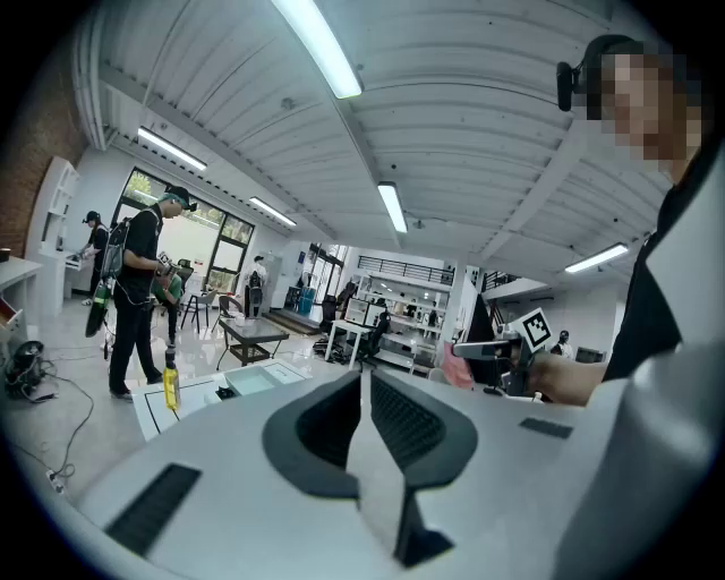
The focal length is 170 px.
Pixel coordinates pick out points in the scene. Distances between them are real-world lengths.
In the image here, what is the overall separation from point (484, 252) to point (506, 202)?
70.01 inches

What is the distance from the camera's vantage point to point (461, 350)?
267 millimetres

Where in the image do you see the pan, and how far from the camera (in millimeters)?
[257,378], 539 millimeters

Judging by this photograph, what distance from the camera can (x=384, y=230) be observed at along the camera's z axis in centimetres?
372.6

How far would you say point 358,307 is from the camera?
316.3 centimetres

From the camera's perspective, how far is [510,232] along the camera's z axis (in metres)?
2.038

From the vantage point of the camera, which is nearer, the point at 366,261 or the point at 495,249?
the point at 495,249

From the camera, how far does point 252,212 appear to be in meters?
3.847

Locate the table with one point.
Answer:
[198,393]

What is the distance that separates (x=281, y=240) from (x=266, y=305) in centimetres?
198.2

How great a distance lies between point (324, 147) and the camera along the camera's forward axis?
1676 millimetres

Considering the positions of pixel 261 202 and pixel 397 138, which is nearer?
pixel 397 138

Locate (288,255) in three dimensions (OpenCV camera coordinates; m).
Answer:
(-2.337, -1.097, 5.016)

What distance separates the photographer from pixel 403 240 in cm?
407.6

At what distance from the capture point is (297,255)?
5247mm

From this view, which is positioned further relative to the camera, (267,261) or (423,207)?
(267,261)

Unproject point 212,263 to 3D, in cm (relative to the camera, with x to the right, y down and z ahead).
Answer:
(-378.2, -68.3, 344.1)

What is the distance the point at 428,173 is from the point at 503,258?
3.088 m

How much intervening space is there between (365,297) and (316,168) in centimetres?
259.2
